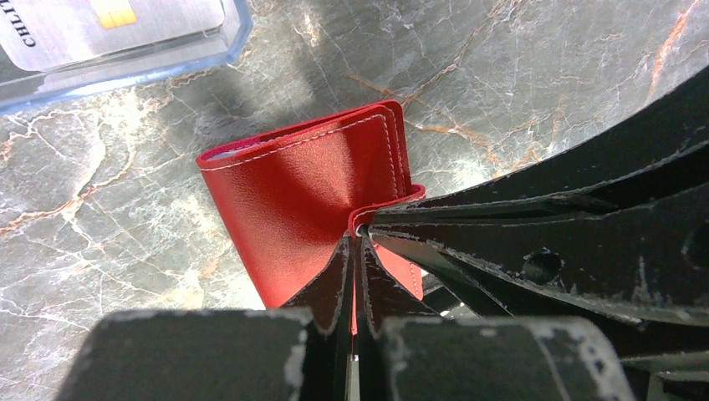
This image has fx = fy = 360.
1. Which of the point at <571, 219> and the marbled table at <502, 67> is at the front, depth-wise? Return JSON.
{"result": "point at <571, 219>"}
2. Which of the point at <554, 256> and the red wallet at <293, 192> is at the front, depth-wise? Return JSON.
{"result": "point at <554, 256>"}
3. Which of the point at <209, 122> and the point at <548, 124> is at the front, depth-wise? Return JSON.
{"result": "point at <209, 122>"}
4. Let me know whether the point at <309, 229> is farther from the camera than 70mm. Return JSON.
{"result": true}
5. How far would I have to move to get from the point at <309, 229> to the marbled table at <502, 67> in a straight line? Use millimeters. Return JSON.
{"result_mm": 110}
